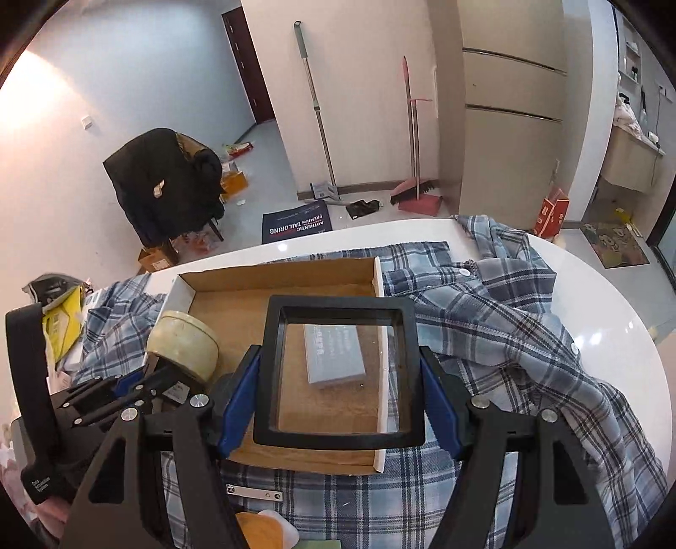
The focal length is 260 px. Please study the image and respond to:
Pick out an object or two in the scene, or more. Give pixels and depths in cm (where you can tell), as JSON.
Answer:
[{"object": "plaid shirt", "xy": [507, 321], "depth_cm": 18.3}, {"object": "clear pane", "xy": [340, 371]}, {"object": "cardboard tray", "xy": [278, 275], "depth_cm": 26.7}]

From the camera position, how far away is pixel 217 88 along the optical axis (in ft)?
7.895

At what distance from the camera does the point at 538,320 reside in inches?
6.90

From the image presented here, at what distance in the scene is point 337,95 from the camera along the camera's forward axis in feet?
3.743

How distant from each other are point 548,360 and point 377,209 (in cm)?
144.1

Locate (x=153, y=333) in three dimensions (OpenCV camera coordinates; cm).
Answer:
(-16.7, 4.7, 19.1)

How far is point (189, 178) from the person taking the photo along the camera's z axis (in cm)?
111.2

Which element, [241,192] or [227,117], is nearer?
[241,192]

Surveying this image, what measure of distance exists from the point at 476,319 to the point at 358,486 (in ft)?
0.545

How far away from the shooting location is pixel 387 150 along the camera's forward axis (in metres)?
1.384

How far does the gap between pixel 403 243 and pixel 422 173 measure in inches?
55.07

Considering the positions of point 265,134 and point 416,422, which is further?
point 265,134

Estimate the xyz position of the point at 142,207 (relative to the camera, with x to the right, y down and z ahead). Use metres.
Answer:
(-1.065, -0.406, 1.092)

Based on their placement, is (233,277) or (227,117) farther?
(227,117)

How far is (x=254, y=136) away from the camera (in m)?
3.116

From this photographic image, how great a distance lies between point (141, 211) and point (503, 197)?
6.278ft

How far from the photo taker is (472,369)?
0.199m

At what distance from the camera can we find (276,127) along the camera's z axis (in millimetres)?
3174
